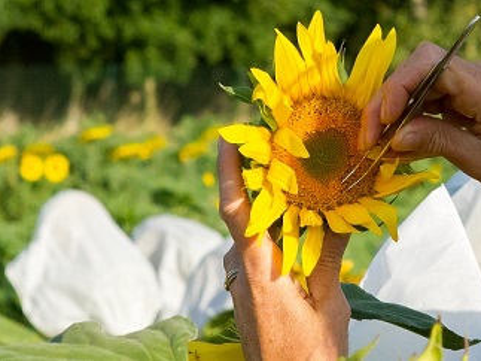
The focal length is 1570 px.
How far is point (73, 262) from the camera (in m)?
2.830
